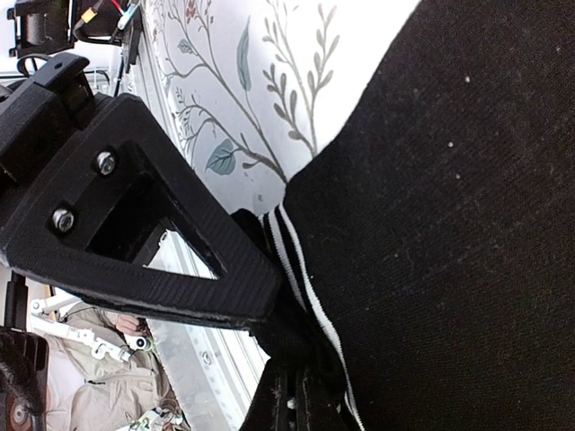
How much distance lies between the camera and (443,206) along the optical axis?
0.05m

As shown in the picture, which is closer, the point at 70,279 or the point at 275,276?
the point at 70,279

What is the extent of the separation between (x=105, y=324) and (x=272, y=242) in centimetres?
91.1

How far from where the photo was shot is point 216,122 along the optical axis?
128 millimetres

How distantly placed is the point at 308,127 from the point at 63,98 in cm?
7.7

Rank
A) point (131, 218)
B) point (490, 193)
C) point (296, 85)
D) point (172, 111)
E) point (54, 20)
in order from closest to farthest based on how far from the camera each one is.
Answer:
point (490, 193) < point (296, 85) < point (131, 218) < point (172, 111) < point (54, 20)

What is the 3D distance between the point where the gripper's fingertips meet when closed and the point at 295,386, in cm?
1.5

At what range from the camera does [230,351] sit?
0.17 metres

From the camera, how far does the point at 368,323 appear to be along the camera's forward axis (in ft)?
0.22

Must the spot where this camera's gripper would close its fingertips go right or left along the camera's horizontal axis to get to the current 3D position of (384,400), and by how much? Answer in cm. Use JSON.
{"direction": "right", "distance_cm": 2.4}

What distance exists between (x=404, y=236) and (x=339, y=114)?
3.4 cm

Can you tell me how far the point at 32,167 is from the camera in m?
0.07

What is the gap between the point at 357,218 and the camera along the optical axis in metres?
0.07

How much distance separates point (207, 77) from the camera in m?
0.13

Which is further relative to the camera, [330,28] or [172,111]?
[172,111]

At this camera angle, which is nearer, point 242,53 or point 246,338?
point 242,53

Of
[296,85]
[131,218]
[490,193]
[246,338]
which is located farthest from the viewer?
[246,338]

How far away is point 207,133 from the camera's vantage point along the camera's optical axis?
0.453 feet

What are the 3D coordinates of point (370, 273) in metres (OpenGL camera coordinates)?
(0.018, -0.013, -0.066)

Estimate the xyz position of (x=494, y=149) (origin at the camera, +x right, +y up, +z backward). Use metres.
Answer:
(0.032, 0.010, -0.040)

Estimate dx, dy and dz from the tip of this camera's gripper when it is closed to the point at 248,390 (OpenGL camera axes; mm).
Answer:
(-26, -54, -68)

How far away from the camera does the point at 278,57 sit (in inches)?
3.42

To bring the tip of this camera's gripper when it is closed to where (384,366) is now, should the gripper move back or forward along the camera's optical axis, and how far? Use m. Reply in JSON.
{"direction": "back", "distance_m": 0.028}

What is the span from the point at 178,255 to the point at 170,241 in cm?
2.0

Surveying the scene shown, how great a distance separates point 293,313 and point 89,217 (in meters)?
0.07

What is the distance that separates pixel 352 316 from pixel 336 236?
0.068 feet

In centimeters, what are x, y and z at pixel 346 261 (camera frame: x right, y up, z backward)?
(1.4, -1.2, -7.2)
